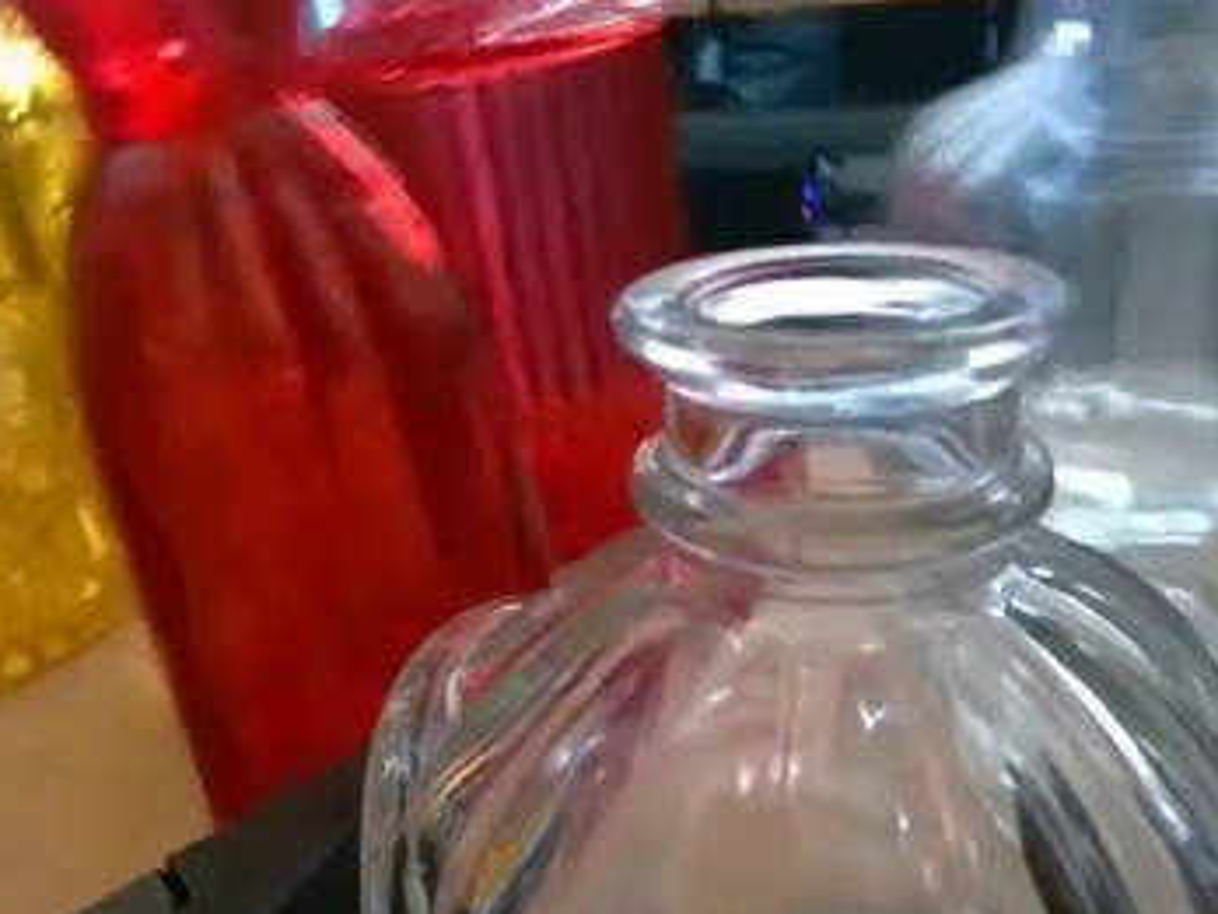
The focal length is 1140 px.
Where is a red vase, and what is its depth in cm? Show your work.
Location: (316, 481)
Edge pixels: (80, 389), (445, 276)
Span in the image = √((445 - 80)² + (389 - 276)²) = 382 px
Physical span ≈ 4.1 cm
Depth = focal length · physical span / span in the image = 1140 · 4.1 / 382 = 12.2 cm
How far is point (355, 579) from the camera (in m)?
0.135
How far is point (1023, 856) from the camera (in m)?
0.065
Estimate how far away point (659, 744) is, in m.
0.072
